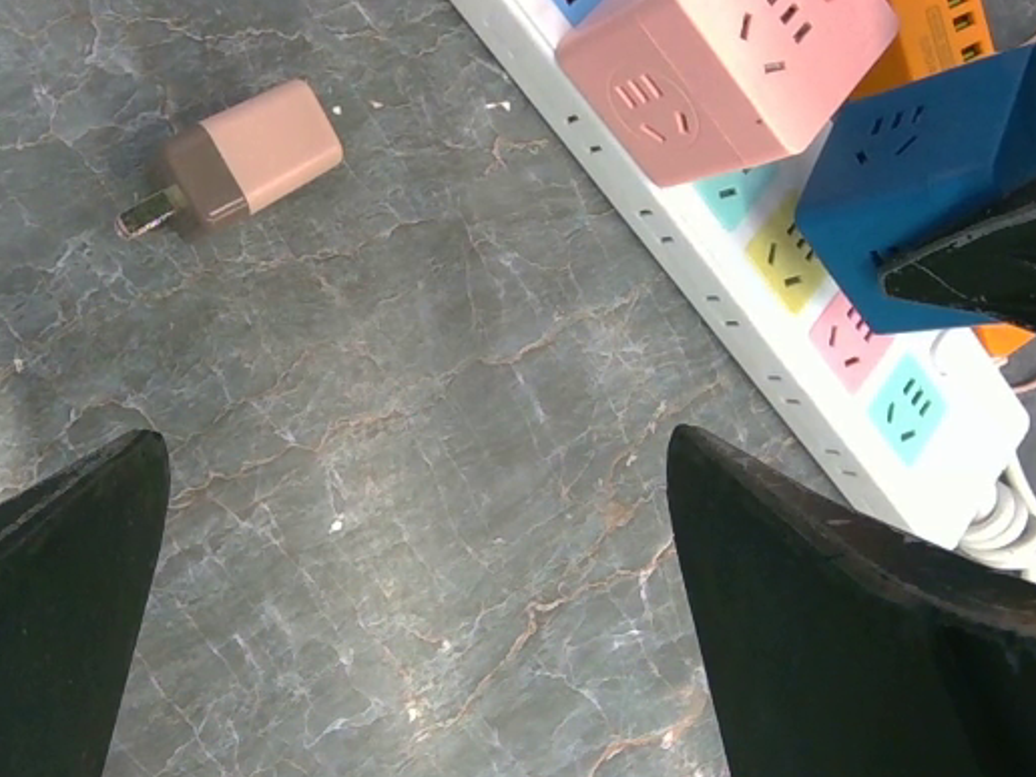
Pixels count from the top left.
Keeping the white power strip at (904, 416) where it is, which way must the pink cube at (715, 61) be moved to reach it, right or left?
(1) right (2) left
1
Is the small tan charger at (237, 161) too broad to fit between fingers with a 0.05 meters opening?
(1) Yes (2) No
2
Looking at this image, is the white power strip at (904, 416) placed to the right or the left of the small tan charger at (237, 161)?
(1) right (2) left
1
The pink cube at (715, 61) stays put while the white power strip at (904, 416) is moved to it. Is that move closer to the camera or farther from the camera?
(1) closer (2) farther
1
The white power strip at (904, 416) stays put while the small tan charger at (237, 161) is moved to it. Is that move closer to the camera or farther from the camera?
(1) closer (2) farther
2
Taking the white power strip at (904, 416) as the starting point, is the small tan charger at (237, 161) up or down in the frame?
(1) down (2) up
2
